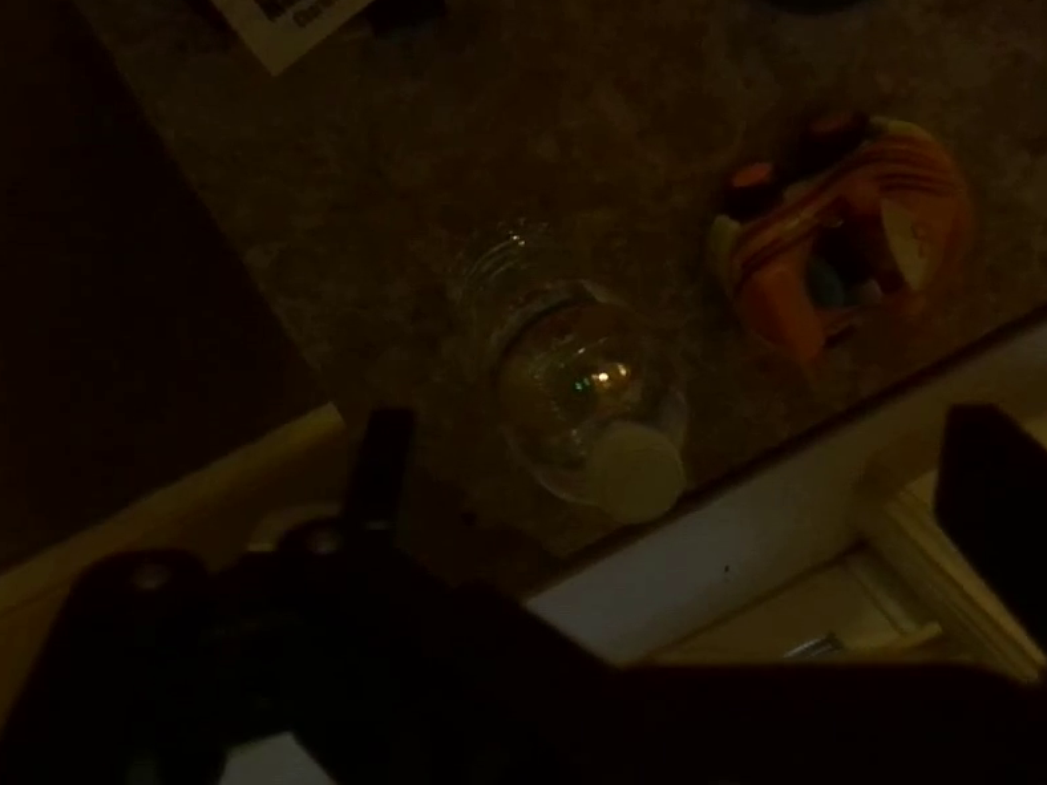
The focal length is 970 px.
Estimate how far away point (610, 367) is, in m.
0.313
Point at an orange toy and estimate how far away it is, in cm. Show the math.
Position in the image: (835, 249)
Opposite edges: (724, 288), (957, 171)
Span in pixels = √((957 − 724)² + (288 − 171)²) = 261 px
Actual span ≈ 11.2 cm
Distance from the camera = focal length × actual span ÷ span in pixels = 970 × 11.2 ÷ 261 = 41.6 cm
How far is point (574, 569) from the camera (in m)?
0.575
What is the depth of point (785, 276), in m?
0.420
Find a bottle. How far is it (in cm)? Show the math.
Position in the image: (569, 355)
Opposite edges: (505, 435), (643, 321)
Span in pixels = √((643 − 505)² + (435 − 321)²) = 179 px
Actual span ≈ 6.0 cm
Distance from the camera = focal length × actual span ÷ span in pixels = 970 × 6.0 ÷ 179 = 32.5 cm
